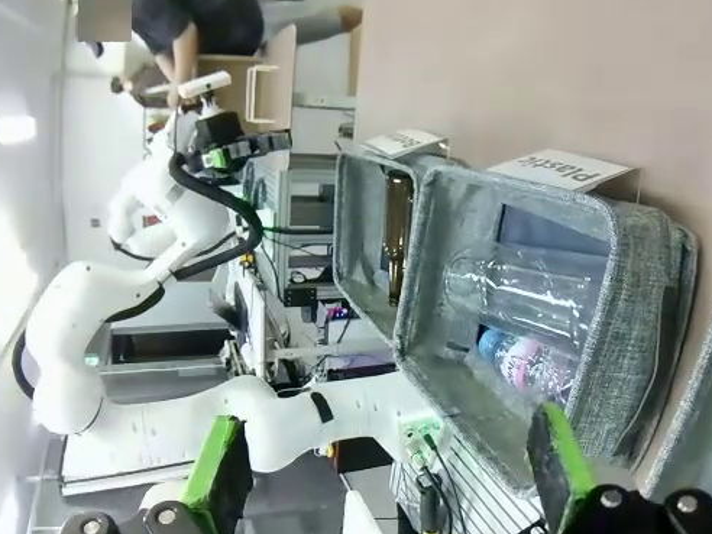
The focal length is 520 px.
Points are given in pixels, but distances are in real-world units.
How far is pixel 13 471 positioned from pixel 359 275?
359.3 centimetres

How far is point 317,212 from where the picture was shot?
2.59 meters

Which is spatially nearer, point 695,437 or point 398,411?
point 695,437

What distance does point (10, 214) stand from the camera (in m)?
3.48

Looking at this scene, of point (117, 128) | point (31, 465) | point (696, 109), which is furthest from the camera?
point (117, 128)

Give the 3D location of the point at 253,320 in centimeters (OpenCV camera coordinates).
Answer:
(-51.7, 26.9, 261.2)

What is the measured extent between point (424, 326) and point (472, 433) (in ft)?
0.58

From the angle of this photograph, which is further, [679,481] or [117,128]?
[117,128]

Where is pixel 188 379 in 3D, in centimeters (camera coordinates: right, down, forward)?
(-162.8, 108.6, 484.4)

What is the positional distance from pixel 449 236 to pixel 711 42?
13.48 inches

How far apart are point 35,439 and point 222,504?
14.692 ft

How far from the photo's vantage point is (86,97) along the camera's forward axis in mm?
4804

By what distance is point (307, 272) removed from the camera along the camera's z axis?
278.4 centimetres

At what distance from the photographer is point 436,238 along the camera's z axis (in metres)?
0.56

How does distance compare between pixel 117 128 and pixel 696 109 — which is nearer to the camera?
pixel 696 109

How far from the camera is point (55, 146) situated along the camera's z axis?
459.5cm

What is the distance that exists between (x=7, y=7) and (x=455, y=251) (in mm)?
4261

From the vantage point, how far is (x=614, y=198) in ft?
1.24

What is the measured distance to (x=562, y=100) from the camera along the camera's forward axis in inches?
17.71

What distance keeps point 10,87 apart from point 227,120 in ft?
12.66

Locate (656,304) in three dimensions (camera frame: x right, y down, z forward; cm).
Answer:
(19.9, 2.4, 30.8)

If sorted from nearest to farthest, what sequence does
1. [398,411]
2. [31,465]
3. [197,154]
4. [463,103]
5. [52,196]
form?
1. [463,103]
2. [197,154]
3. [398,411]
4. [31,465]
5. [52,196]

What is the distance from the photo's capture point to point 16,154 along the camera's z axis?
11.772 ft
